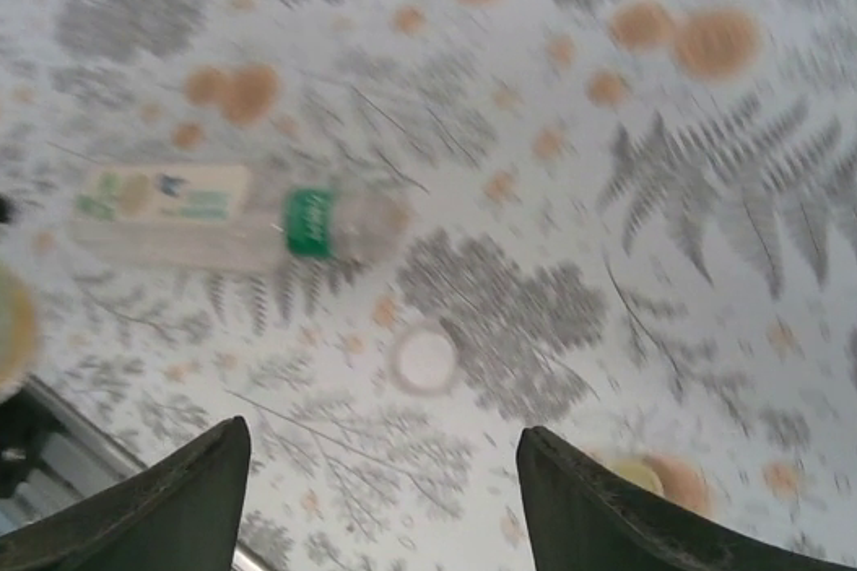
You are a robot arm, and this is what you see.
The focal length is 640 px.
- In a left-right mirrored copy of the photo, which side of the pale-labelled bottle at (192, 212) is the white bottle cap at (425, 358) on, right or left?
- left
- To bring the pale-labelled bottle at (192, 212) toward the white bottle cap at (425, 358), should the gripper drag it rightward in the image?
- yes
